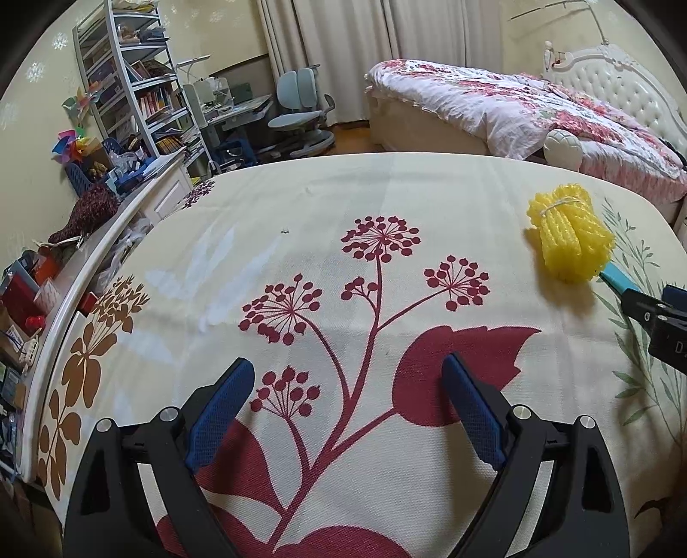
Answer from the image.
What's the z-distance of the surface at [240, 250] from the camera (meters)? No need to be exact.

approx. 0.21 meters

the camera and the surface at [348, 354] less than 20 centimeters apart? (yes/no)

yes

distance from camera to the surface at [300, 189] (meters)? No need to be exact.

approx. 0.26 meters

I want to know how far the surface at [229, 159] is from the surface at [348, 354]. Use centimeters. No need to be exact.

approx. 188 centimeters

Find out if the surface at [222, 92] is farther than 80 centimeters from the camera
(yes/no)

yes

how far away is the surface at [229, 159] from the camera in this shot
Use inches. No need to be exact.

approx. 61 inches

